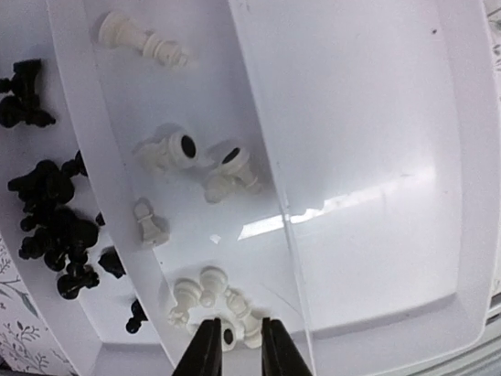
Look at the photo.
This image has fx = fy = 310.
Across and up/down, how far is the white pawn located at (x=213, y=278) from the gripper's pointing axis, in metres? left by 0.016 m, down by 0.041 m
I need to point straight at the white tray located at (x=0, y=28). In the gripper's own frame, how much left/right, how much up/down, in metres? left by 0.158 m, up by 0.109 m
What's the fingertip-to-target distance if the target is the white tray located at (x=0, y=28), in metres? 0.221 m
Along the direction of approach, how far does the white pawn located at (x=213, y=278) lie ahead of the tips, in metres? 0.067 m
